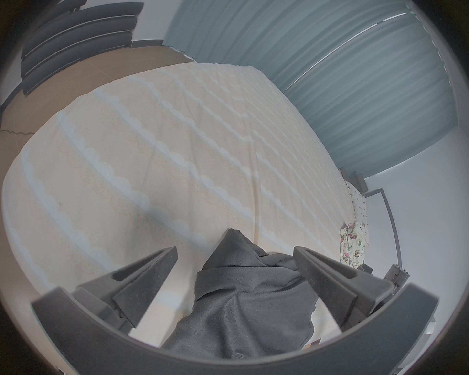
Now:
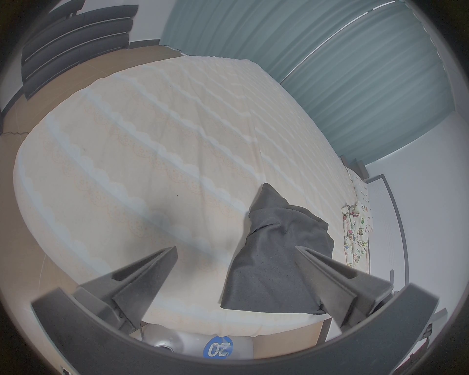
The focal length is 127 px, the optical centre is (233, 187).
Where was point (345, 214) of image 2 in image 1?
[343, 235]
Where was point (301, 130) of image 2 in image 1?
[304, 148]
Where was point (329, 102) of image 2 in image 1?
[332, 114]
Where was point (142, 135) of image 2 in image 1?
[122, 183]
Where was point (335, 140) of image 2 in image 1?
[336, 152]
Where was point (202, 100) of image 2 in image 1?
[197, 124]
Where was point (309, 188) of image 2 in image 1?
[309, 218]
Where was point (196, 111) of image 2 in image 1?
[188, 141]
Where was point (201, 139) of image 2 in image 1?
[193, 181]
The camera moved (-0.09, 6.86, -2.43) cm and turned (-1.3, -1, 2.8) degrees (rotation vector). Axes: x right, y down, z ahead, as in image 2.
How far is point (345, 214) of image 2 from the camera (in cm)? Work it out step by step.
In image 1: (343, 235)
Lens distortion: too large to triangulate
Estimated depth ≈ 51.4 cm
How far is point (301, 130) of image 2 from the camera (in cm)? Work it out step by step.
In image 1: (304, 148)
Lens distortion: too large to triangulate
Estimated depth ≈ 55.8 cm
